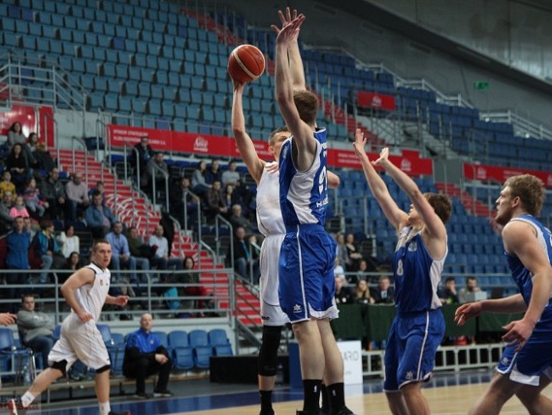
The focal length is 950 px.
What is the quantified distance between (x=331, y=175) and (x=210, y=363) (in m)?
9.13

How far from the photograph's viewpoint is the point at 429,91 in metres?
31.5

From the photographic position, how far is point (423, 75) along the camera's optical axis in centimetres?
3336

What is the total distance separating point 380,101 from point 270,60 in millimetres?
3762

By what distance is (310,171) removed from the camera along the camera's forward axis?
604cm

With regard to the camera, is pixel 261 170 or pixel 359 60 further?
pixel 359 60

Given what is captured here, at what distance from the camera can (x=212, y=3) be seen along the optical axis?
1159 inches

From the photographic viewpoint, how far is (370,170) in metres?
6.51

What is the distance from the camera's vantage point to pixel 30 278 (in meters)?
15.1

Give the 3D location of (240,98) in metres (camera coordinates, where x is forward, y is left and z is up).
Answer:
(6.60, 0.25, 0.76)

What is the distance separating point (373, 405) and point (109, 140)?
11.5 meters

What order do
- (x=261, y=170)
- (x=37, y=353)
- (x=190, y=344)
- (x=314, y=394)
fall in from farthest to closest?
(x=190, y=344), (x=37, y=353), (x=261, y=170), (x=314, y=394)

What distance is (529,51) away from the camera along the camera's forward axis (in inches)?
1285

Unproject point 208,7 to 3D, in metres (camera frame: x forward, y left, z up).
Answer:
(29.25, 2.10, 6.18)

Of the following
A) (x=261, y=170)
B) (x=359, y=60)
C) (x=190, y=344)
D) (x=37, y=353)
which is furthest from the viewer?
(x=359, y=60)

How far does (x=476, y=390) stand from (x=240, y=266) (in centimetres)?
658

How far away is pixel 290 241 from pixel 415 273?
0.82m

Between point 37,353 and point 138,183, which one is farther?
point 138,183

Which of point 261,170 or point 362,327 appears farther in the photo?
point 362,327

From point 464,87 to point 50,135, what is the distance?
60.4ft

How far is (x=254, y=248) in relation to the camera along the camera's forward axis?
18.0 meters

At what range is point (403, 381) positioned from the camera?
225 inches

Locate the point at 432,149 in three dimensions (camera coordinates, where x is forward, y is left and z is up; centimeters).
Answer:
(2907, -481, 179)
